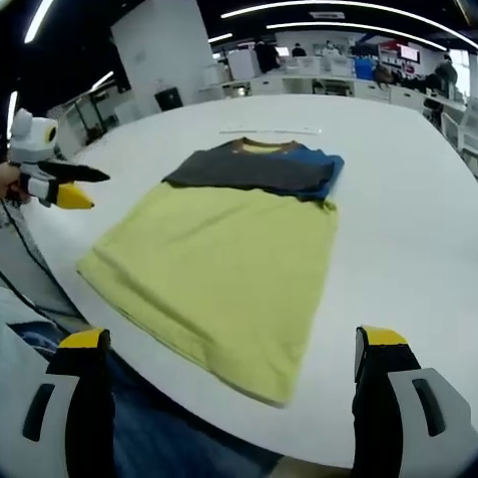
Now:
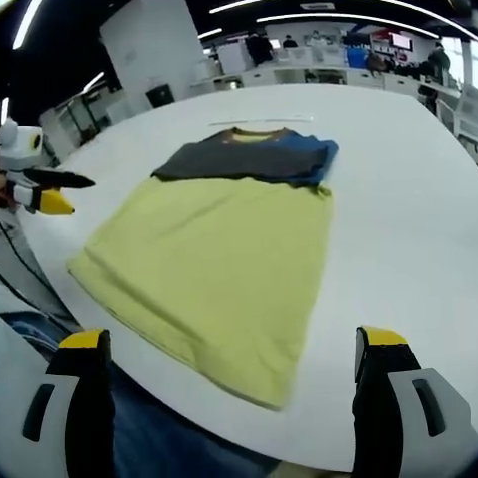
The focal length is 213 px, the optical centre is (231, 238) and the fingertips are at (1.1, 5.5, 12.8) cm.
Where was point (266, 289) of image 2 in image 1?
[273, 295]
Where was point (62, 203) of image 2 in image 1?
[80, 198]
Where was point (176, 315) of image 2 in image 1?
[188, 317]
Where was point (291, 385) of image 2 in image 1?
[294, 384]
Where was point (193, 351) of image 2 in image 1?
[204, 351]
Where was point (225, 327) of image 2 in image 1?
[235, 329]
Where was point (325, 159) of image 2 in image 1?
[331, 174]
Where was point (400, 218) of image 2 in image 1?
[400, 233]
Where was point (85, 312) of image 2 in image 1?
[94, 311]
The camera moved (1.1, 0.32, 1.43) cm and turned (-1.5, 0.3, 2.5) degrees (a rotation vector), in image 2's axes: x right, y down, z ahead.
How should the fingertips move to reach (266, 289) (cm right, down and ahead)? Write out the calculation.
In image 1: (273, 295)
Lens distortion: small
With the camera's turn undone = (273, 295) rotated by (1.5, -0.3, -2.5) degrees = (274, 287)
Disparity in x = 274 - 266 = 8 px, too small to triangulate
Depth by eye ≈ 18.8 cm
Right of the camera = (x - centre x) · depth / focal length = (266 - 231) · 18.8 / 213 = 3.1 cm
Down from the camera = (y - centre y) · depth / focal length = (289 - 238) · 18.8 / 213 = 4.5 cm
From the fingertips = (right, down, depth) - fingertips = (3.1, 4.5, 18.8) - (1.1, 5.5, 12.8) = (2.0, -1.0, 6.0) cm
Would the fingertips close on that exact spot? no
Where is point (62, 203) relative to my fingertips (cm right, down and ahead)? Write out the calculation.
In image 1: (80, 198)
Lens distortion: too large to triangulate
Depth by eye ≈ 18.2 cm
Right of the camera ≈ -19.2 cm
Down from the camera ≈ -3.9 cm
From the fingertips = (right, down, depth) - fingertips = (-19.2, -3.9, 18.2) - (1.1, 5.5, 12.8) = (-20.3, -9.4, 5.4) cm
Would the fingertips close on that exact spot? no
